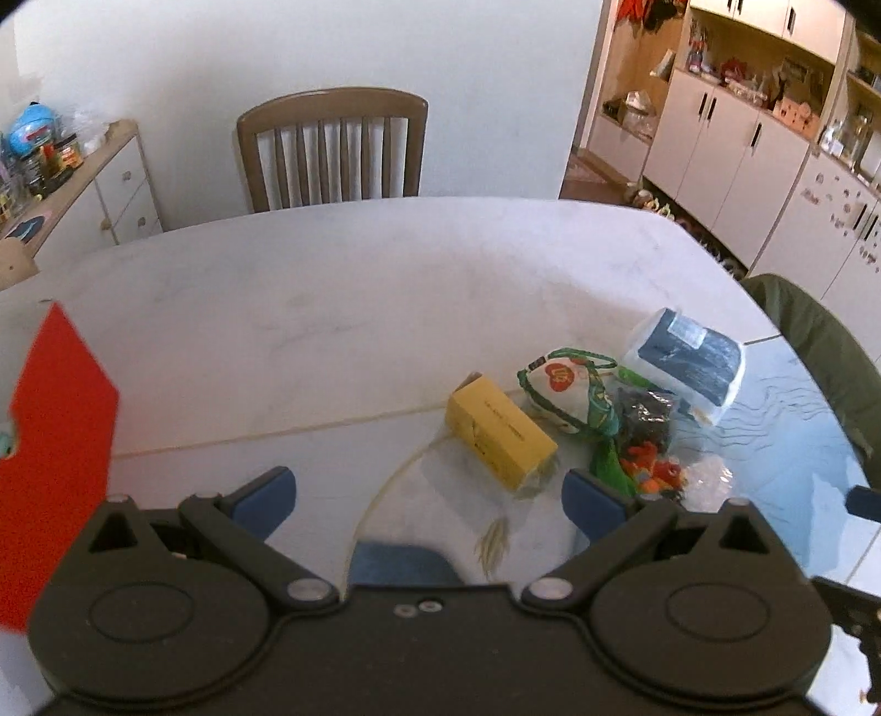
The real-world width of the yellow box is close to 0.038 m.
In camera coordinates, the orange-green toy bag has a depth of 0.234 m.
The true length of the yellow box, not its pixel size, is 0.070 m.
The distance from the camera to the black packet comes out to 0.250 m.
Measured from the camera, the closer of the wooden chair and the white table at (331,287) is the white table.
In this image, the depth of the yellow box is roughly 0.232 m.
